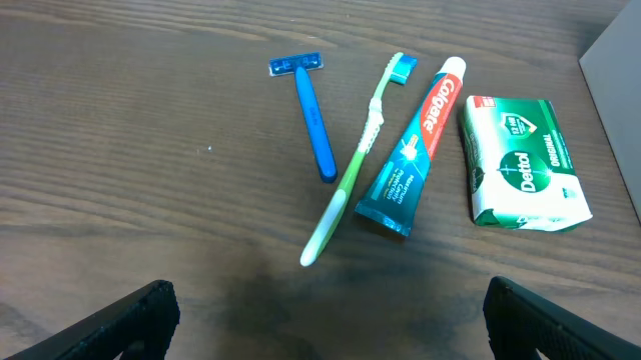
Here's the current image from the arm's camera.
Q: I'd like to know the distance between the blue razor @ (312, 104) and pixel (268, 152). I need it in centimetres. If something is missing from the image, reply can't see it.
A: 4.6 cm
